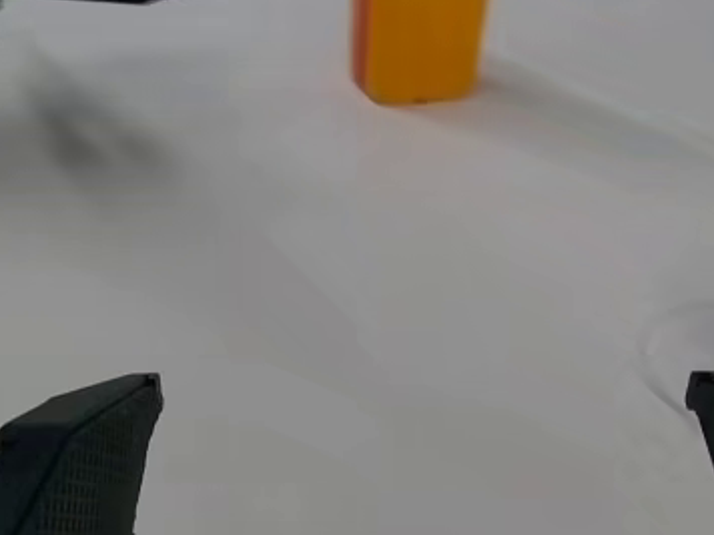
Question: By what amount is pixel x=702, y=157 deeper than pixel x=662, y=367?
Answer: 11.7 cm.

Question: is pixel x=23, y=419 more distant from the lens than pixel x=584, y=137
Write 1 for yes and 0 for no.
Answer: 0

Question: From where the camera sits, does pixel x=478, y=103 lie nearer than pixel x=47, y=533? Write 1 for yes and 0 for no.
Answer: 0

